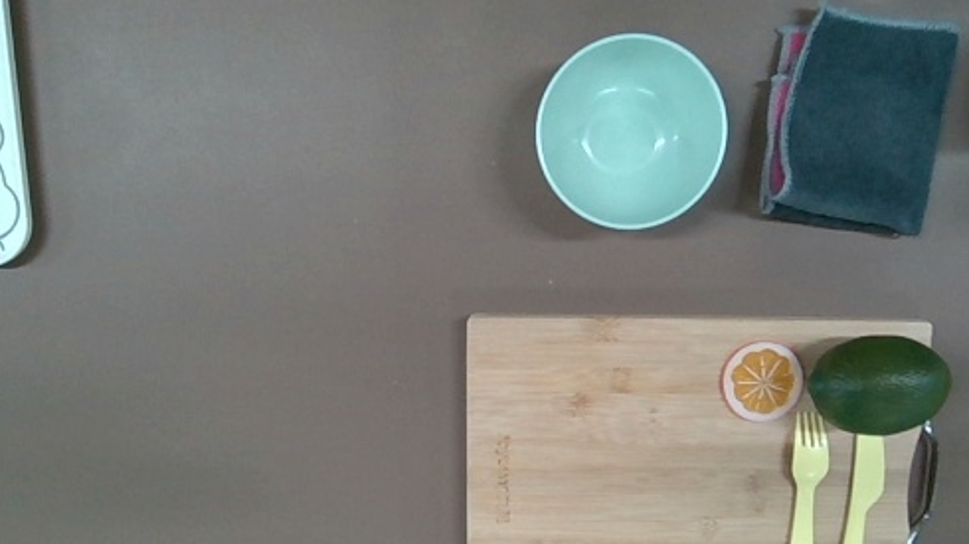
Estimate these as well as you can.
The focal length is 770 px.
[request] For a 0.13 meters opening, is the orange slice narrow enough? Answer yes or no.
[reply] yes
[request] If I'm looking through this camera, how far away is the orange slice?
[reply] I'd say 0.542 meters.
